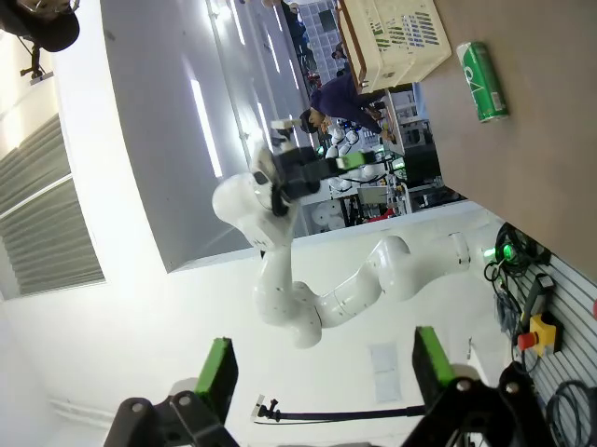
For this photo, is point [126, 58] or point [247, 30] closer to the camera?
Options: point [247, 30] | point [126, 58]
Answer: point [126, 58]
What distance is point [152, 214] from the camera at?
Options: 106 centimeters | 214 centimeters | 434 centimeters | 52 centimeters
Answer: 214 centimeters
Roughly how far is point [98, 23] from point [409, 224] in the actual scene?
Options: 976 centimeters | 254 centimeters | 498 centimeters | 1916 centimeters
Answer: 254 centimeters
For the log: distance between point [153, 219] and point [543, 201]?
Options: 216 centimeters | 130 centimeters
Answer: 216 centimeters
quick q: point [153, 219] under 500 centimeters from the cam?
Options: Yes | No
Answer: Yes
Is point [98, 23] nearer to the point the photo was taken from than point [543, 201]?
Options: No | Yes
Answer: No
